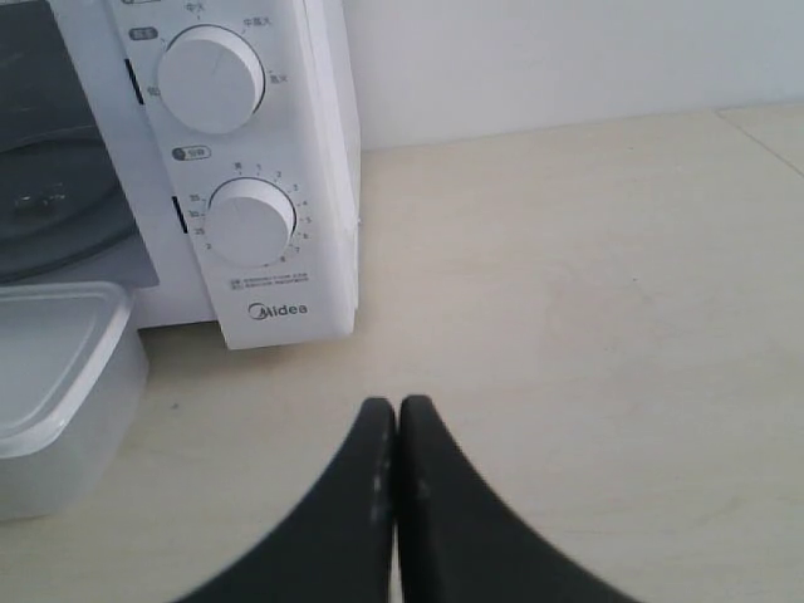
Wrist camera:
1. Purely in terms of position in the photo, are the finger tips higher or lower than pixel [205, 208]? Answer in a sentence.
In the photo, the finger tips appear lower than pixel [205, 208].
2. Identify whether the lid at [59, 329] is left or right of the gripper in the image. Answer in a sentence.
Horizontally, the lid at [59, 329] is offset from the gripper to the left.
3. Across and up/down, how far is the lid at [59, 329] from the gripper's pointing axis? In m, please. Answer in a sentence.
Aligning the claw with the lid at [59, 329] in the gripper's frame takes 0.194 meters left and 0.084 meters down.
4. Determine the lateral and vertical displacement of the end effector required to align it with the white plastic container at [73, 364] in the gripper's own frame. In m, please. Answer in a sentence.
To line the gripper up with the white plastic container at [73, 364] in its own frame, it should move 0.173 meters left and 0.091 meters down.
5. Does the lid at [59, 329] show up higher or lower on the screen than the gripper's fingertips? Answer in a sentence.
The lid at [59, 329] is higher in the shot.
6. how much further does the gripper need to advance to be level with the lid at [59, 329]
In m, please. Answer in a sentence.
The fingertips would draw even with the lid at [59, 329] after a forward move of 0.230 meters.
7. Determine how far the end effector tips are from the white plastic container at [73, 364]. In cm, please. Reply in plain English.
Straight-line range from the fingertips to the white plastic container at [73, 364]: 28.0 centimeters.
